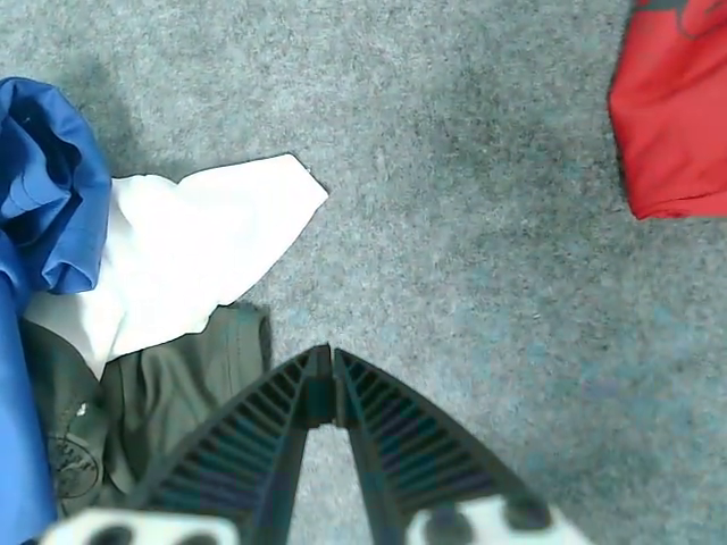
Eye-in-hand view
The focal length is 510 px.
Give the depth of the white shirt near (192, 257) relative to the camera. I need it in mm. roughly 256 mm
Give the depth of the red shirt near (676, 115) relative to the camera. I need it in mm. roughly 218 mm
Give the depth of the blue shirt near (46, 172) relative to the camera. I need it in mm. roughly 225 mm
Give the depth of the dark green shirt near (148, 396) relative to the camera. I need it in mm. roughly 258 mm
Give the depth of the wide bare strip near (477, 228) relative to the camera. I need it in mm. roughly 259 mm
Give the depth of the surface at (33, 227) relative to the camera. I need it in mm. roughly 232 mm
